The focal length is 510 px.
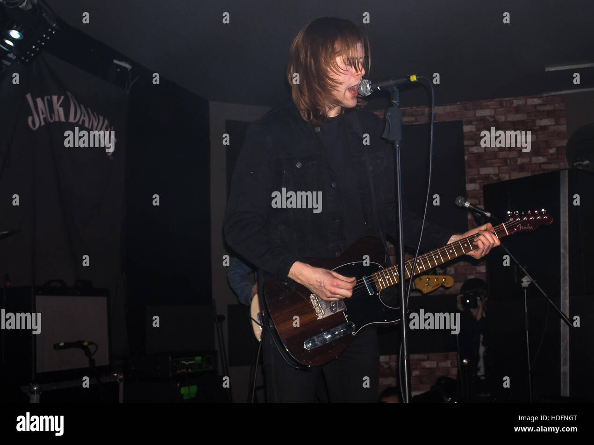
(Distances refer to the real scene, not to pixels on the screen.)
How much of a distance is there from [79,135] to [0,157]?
0.80 m

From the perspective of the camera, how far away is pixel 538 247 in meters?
4.59

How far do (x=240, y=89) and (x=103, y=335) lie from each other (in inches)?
131

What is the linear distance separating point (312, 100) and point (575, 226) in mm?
3332

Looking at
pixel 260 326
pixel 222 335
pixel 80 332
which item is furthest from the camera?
pixel 222 335

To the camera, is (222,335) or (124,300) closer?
(124,300)

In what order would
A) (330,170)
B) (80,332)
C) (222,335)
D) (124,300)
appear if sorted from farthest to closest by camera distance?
1. (222,335)
2. (124,300)
3. (80,332)
4. (330,170)

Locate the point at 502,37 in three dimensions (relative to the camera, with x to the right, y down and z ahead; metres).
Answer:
(2.01, -1.81, 5.00)

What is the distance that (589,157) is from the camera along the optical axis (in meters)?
6.04

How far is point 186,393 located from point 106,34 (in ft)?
10.7

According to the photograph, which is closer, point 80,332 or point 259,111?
point 80,332

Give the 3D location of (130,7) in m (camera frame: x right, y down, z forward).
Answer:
(-1.41, -1.81, 4.31)

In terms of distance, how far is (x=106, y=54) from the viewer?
4.85m

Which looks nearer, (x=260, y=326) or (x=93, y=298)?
(x=260, y=326)

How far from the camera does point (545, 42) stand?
5150 mm

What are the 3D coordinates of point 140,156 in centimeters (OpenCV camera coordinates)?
(-156, -66, 512)

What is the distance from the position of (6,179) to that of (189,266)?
88.6 inches

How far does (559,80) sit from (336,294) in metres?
5.55

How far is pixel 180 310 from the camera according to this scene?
5.14 m

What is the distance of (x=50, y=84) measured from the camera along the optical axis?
4187mm

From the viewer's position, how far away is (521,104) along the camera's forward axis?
6513mm

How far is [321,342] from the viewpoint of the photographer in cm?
177

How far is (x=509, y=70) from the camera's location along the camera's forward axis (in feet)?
18.8
